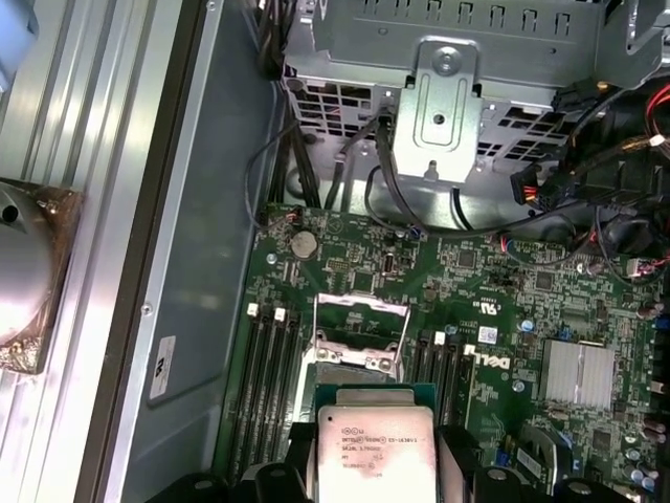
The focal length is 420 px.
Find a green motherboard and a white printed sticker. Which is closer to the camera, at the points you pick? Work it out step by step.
Green motherboard: pixel (477, 329), depth: about 30.5 cm
White printed sticker: pixel (165, 348), depth: about 20.6 cm
Comparison: 20.6 < 30.5
Answer: white printed sticker
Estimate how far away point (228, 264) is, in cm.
28.1
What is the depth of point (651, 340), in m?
0.294
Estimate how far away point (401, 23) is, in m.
0.249
